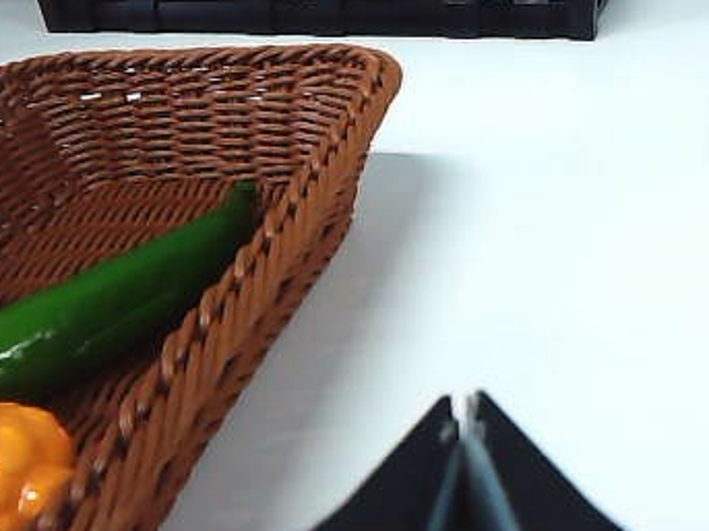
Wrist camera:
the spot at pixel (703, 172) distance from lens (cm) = 39.7
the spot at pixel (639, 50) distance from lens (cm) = 52.9
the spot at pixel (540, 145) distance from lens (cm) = 44.5
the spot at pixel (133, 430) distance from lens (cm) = 22.4
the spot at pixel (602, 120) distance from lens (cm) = 45.9
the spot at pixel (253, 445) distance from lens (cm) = 30.0
